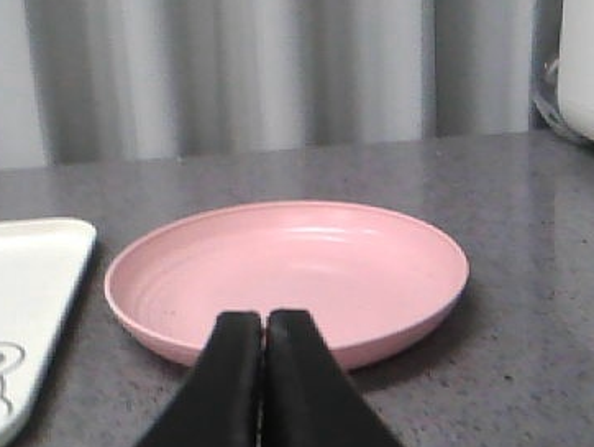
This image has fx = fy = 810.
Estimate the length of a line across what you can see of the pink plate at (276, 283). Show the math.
True size ≈ 19.3 cm
Endpoints: (105, 280), (465, 287)
Size in pixels = √((465 − 105)² + (287 − 280)²) = 360 px
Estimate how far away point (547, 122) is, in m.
0.803
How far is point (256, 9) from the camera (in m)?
0.765
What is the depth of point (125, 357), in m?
0.420
